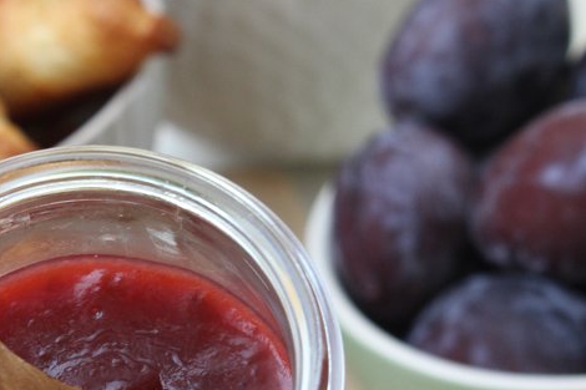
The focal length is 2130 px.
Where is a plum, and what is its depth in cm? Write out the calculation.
Location: (400, 221)
Edges: (382, 323), (419, 127)
Span in the image = sqrt((419 - 382)**2 + (323 - 127)**2) = 199 px
Actual span ~ 4.6 cm
Depth = focal length * actual span / span in the image = 2130 * 4.6 / 199 = 49.2 cm
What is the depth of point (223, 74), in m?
0.582
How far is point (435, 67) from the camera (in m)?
0.508
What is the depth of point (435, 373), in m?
0.478
